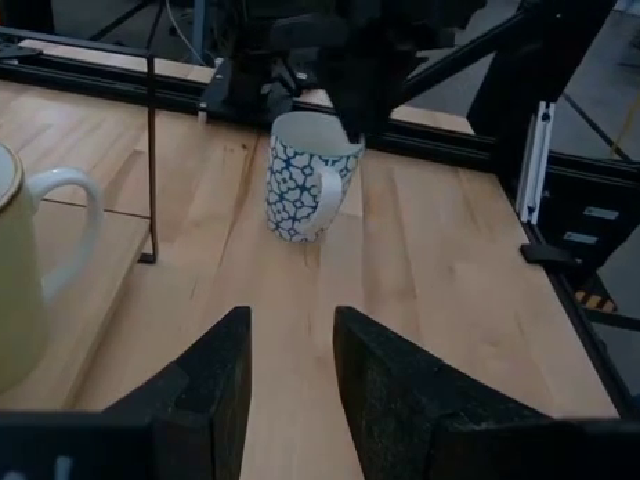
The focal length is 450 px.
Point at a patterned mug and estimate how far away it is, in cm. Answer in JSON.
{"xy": [306, 176], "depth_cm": 39.1}
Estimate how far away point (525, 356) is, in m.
0.380
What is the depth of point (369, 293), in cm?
41.0
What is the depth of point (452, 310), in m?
0.410
